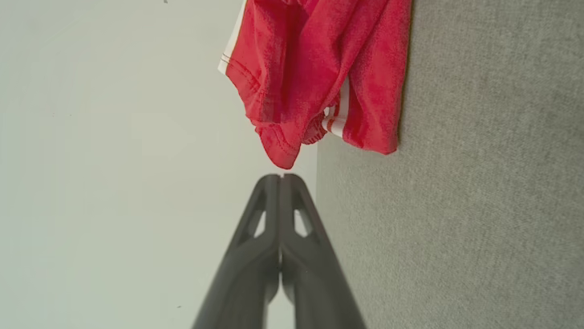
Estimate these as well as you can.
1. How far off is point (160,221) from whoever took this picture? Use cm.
Looks like 66.9cm.
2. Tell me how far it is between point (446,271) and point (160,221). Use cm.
Straight line: 54.1cm.
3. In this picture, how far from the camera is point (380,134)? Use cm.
About 26.3cm from the camera.
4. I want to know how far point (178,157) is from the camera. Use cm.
The depth is 63.3cm.
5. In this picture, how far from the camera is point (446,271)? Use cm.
Maybe 22.9cm.
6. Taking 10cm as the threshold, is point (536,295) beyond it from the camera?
yes
